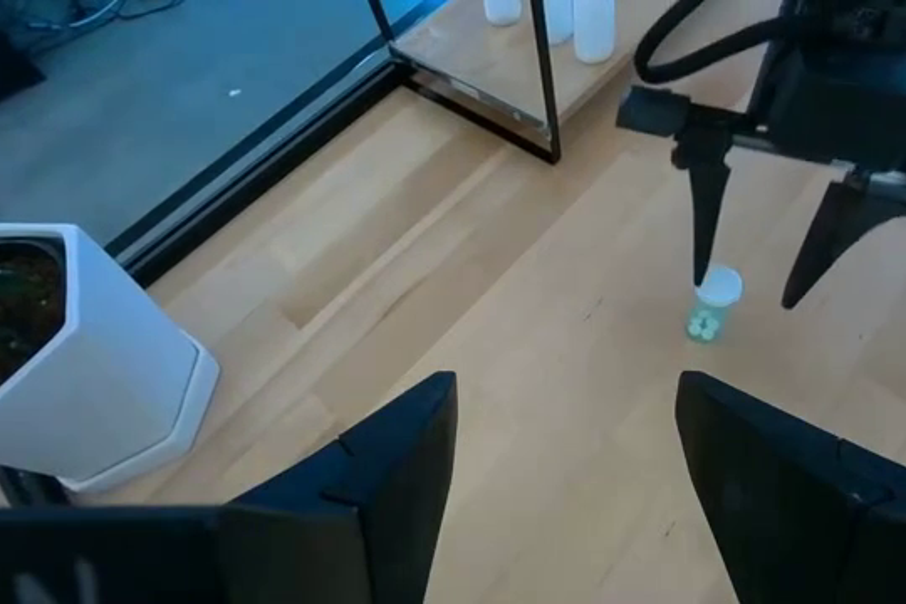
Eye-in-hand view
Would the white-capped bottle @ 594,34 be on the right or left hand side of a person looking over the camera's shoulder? right
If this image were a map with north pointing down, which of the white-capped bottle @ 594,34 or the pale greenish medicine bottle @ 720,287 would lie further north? the pale greenish medicine bottle
